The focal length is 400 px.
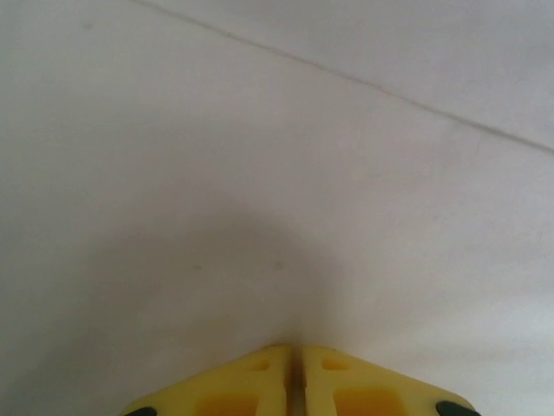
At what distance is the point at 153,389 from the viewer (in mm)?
92

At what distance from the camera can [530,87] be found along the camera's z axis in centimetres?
10.3

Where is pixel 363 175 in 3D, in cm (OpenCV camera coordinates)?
(2.1, -0.8, 9.8)

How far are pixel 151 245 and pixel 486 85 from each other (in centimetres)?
9.3

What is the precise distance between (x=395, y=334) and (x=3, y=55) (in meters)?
0.110

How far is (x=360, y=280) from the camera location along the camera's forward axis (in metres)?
0.097

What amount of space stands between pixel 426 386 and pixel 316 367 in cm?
2.0

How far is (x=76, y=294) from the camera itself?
3.52 inches

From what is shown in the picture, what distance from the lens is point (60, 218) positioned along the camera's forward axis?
3.51 inches

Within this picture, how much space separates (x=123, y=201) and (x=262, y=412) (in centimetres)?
5.5

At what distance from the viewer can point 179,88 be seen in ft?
0.302

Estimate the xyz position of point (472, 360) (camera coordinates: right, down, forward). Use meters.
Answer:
(0.050, 0.039, 0.100)

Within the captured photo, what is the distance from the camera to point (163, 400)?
2.61 inches

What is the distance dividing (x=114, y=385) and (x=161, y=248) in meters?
0.033

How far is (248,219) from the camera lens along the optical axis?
0.309 feet

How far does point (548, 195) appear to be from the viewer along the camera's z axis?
4.07 inches

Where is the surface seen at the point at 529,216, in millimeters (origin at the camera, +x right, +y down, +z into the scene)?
(67, 2, 103)

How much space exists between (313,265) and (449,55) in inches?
2.48
